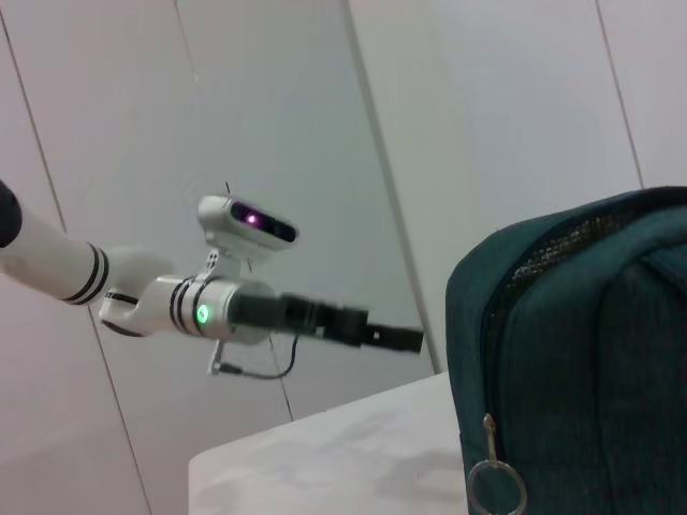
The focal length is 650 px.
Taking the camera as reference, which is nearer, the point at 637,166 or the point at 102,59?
the point at 637,166

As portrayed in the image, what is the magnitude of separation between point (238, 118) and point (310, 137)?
0.16 metres

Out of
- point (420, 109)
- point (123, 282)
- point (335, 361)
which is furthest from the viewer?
point (335, 361)

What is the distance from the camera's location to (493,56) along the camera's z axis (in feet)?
2.92

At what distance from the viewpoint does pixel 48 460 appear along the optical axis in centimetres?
136.7

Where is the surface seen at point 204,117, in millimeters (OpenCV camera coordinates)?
(-308, -299, 1374)

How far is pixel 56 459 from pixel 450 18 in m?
1.16

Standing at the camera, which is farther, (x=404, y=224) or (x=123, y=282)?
(x=404, y=224)

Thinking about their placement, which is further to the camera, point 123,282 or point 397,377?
point 397,377

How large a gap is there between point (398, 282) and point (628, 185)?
2.412ft

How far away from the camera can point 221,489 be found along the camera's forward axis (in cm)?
62.3

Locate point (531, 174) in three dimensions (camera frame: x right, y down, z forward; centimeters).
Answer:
(24.7, -11.6, 88.8)

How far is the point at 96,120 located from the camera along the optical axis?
53.51 inches

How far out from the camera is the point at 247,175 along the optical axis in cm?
138.6

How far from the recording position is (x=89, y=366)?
4.483 ft

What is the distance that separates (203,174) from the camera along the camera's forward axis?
1379mm

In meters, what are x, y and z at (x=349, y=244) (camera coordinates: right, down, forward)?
(-0.003, -0.033, 1.410)

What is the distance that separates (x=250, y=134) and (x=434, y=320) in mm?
560

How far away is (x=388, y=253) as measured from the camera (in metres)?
1.42

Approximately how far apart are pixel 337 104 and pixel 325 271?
0.36 m

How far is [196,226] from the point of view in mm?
1381

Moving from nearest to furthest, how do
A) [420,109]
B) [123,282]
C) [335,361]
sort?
[123,282] < [420,109] < [335,361]

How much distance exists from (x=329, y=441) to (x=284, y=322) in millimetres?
202
